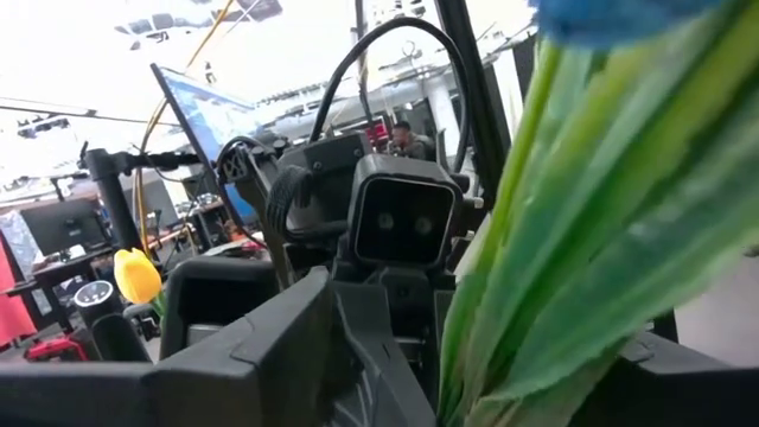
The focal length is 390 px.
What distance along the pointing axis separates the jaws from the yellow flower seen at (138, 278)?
Around 18.5 cm forward.

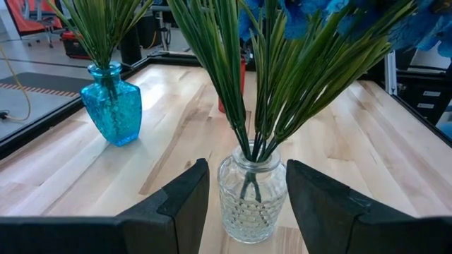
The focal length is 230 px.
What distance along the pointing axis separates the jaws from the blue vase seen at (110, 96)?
Around 23.3 cm forward.

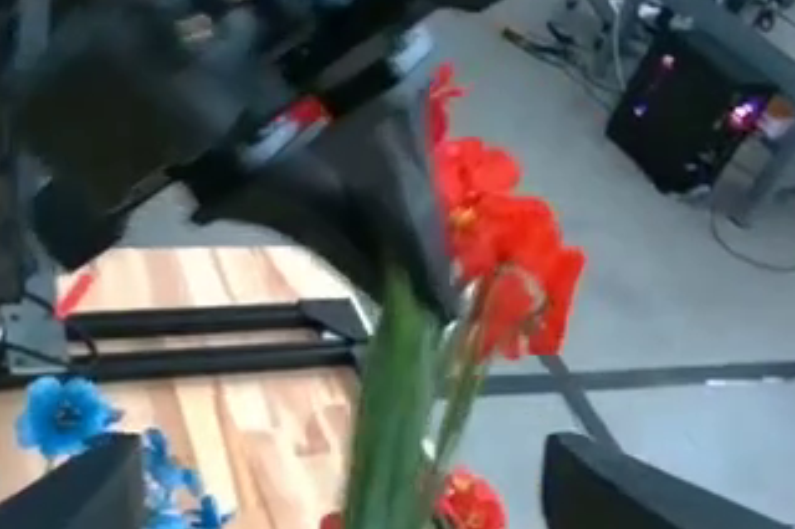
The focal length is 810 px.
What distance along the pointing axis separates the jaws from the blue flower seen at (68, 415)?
Around 19.1 cm forward.

